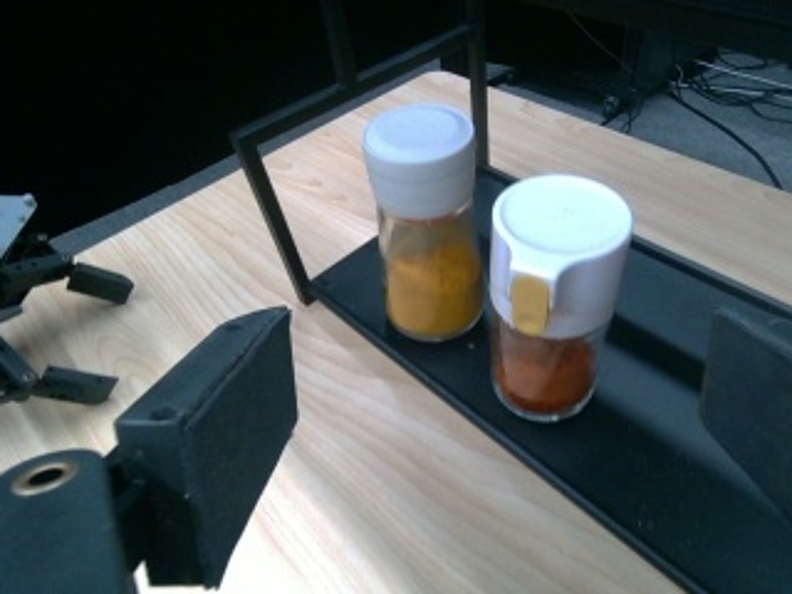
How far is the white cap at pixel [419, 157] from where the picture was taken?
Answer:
25.2 cm, roughly.
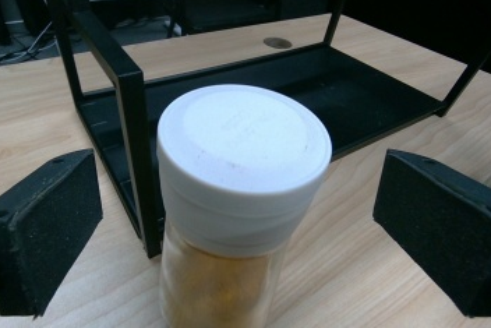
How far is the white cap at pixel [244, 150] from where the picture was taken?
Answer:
9.0 cm, roughly.
